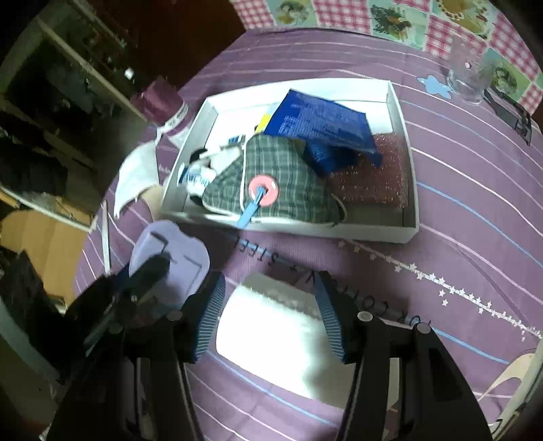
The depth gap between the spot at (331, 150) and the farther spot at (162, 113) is 37 millimetres.
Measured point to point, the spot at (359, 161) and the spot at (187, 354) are 194 millimetres apart.
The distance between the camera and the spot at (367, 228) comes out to 145 millimetres.
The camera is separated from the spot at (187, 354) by 61 millimetres.
